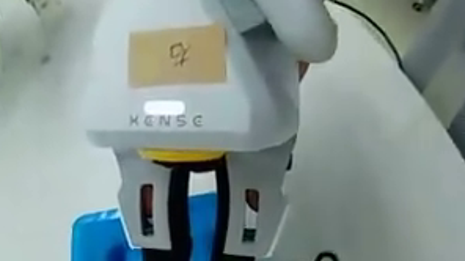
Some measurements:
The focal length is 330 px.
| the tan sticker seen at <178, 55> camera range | 8 centimeters. |
